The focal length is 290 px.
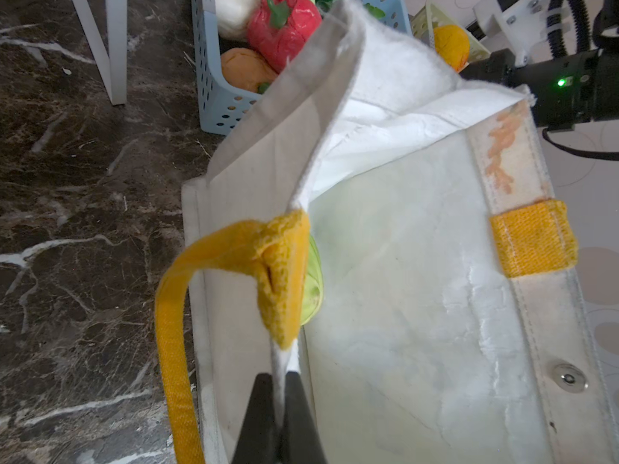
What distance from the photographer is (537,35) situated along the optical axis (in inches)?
12.69

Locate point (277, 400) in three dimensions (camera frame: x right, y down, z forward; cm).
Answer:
(-0.9, 4.2, 7.6)

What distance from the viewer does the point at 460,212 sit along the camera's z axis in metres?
0.213

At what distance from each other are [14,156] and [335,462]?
37.2 centimetres

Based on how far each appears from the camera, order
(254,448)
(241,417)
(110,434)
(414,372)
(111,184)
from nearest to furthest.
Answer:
1. (254,448)
2. (241,417)
3. (110,434)
4. (111,184)
5. (414,372)

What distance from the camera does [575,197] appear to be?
64.4 cm

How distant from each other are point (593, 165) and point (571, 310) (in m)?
0.614

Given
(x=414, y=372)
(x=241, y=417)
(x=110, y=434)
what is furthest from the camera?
(x=414, y=372)

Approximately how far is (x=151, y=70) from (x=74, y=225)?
0.164 m

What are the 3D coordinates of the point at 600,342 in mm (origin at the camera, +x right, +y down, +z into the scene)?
(568, 202, 641)

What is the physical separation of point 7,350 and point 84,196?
117 millimetres

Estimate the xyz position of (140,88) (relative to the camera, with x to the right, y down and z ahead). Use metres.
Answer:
(-0.168, -0.133, 0.262)

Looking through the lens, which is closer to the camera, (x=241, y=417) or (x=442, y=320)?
(x=241, y=417)

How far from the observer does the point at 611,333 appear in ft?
2.070

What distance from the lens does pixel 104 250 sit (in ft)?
0.729

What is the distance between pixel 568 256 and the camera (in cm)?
17.6

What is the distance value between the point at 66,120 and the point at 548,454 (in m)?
0.412

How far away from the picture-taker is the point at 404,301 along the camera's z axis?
0.867 feet

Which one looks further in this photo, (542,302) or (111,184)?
(111,184)

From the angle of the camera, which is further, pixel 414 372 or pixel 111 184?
pixel 414 372

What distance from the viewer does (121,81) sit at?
8.70 inches

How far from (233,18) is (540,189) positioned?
26.9 centimetres

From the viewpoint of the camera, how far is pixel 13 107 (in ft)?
0.659
